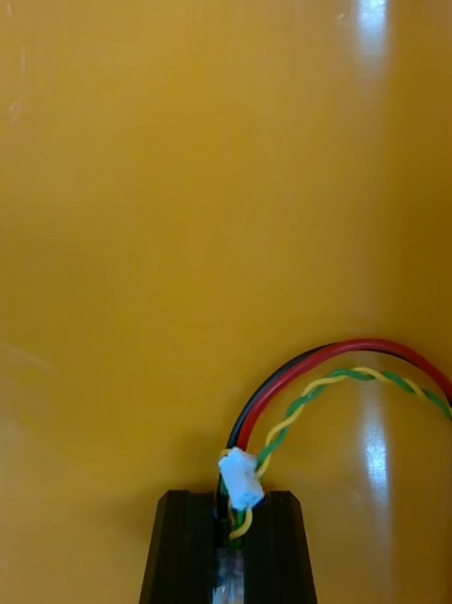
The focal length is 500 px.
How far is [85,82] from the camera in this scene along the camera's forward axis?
0.268 ft

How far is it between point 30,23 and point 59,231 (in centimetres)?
3.5

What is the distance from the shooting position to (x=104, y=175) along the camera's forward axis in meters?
0.087

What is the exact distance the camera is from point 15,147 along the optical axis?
0.084 metres

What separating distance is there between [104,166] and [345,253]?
0.156ft

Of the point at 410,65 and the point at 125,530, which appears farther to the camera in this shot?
the point at 125,530

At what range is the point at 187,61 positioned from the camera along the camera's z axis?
0.269 feet

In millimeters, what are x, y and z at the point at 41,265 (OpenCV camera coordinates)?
(-34, -7, 91)

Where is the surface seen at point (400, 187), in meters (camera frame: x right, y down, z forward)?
(0.033, -0.022, 0.092)

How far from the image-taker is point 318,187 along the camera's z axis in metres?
0.091

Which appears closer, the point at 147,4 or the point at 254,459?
the point at 147,4

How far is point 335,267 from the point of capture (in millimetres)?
96

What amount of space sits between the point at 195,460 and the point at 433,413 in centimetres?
5.2

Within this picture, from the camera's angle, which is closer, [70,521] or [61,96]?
[61,96]

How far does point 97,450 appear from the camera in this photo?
10.3 cm

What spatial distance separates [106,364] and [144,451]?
21mm

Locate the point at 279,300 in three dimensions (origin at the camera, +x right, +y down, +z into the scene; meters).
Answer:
(0.010, -0.001, 0.097)

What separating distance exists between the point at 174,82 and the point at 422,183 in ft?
0.162

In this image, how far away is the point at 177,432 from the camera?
10.4 cm

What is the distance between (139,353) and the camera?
98 millimetres

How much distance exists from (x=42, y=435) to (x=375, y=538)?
0.077 metres
